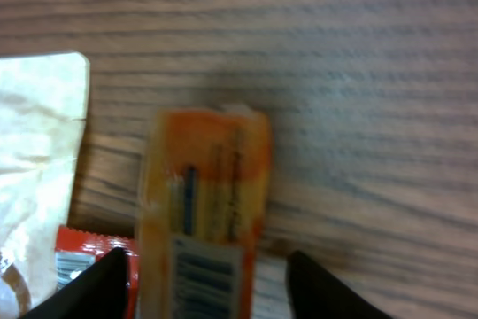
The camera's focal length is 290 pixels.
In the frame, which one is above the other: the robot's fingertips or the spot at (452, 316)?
The robot's fingertips

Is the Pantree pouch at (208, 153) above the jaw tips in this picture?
Yes

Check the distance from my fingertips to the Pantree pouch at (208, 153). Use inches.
Approximately 2.0 inches

